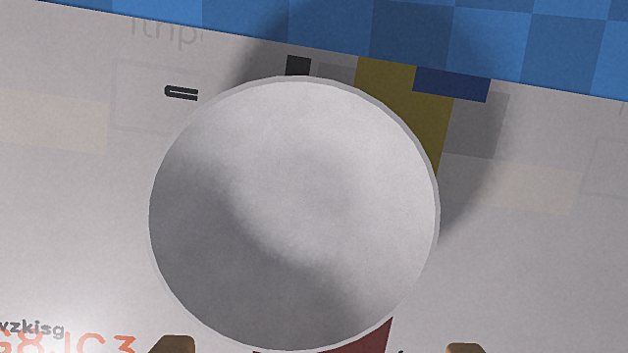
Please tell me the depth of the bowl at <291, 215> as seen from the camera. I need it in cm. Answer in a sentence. Looking through the camera, the bowl at <291, 215> is about 24.1 centimetres away.
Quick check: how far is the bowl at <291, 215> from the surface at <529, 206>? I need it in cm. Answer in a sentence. Measured point to point, the bowl at <291, 215> and the surface at <529, 206> are 16.0 centimetres apart.
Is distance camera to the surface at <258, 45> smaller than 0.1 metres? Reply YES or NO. NO
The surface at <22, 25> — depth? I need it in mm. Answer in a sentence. From the lens, the surface at <22, 25> is about 206 millimetres away.
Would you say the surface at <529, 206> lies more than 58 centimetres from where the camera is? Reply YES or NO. NO
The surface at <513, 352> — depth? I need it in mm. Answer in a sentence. Seen from the camera, the surface at <513, 352> lies at a depth of 285 millimetres.
